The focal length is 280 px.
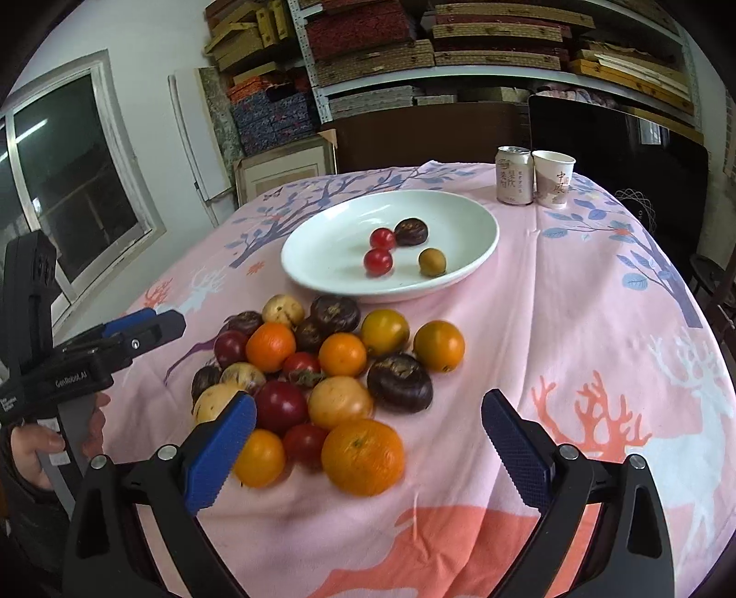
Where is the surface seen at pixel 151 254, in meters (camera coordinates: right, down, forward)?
(-1.060, -0.289, 1.050)

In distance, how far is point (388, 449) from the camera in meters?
0.134

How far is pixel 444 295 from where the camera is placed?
263 mm

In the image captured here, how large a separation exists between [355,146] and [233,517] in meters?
1.343

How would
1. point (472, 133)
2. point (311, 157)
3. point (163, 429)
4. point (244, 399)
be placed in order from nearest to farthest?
point (244, 399) < point (163, 429) < point (472, 133) < point (311, 157)

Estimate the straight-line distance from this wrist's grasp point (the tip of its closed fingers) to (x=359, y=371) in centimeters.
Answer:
7.5

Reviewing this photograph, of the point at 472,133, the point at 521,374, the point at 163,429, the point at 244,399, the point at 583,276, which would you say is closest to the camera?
the point at 244,399

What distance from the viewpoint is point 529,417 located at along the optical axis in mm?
156

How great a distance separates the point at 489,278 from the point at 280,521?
27.5 centimetres

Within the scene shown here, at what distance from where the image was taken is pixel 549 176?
32.5cm

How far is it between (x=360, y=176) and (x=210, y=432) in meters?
0.640

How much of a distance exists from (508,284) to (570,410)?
142 millimetres

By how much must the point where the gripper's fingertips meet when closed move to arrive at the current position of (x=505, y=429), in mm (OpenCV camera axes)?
(47, 5, -42)

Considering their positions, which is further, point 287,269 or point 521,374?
point 287,269

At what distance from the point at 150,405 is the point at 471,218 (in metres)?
0.439

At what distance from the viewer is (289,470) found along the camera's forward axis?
0.164m

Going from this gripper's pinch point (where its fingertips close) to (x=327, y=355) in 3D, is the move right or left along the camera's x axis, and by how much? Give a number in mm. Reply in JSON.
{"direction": "left", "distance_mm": 32}

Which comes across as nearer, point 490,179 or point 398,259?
point 398,259

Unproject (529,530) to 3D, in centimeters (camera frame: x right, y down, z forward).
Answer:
(8.7, 11.9, 10.2)

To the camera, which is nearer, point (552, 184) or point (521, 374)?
point (521, 374)

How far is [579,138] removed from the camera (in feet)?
2.257

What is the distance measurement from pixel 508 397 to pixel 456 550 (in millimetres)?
104

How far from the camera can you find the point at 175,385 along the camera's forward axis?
0.244 meters

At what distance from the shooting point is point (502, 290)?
0.250 meters

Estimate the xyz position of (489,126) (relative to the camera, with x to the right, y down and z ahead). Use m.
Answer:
(0.480, -0.755, 0.885)

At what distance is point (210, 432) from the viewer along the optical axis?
0.077 m

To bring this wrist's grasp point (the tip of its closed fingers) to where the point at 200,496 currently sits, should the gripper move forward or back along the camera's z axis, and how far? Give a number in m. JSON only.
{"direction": "back", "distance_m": 0.071}
